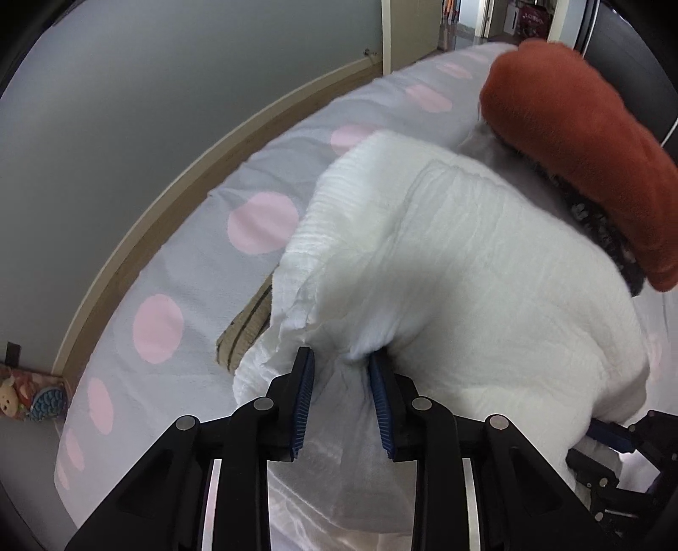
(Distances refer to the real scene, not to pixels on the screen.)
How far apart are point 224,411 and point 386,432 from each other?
18.1 centimetres

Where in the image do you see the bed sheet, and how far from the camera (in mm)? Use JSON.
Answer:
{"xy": [191, 263], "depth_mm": 250}

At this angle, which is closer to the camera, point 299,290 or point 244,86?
point 299,290

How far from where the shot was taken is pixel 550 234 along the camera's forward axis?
0.378 feet

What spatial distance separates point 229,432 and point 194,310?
205mm

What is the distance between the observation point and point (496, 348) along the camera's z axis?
0.355 feet

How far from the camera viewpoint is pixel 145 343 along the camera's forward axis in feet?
0.74

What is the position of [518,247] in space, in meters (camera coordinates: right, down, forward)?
(0.094, -0.022, 0.115)

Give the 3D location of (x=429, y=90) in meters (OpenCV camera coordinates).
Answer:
(0.141, -0.315, 0.312)

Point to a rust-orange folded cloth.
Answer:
(585,144)

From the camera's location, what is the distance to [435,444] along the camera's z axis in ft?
0.19

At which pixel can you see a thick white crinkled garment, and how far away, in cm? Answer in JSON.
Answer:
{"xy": [466, 271], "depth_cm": 11.2}

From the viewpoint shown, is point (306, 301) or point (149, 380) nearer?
point (306, 301)

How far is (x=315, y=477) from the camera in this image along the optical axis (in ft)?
0.33

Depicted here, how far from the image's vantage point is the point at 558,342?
10.3 centimetres

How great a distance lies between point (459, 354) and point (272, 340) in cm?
9.1

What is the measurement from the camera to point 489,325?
0.358 feet

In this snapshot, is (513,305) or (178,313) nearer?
(513,305)

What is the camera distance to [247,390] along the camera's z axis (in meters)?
0.12

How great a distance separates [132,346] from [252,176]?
0.24 m
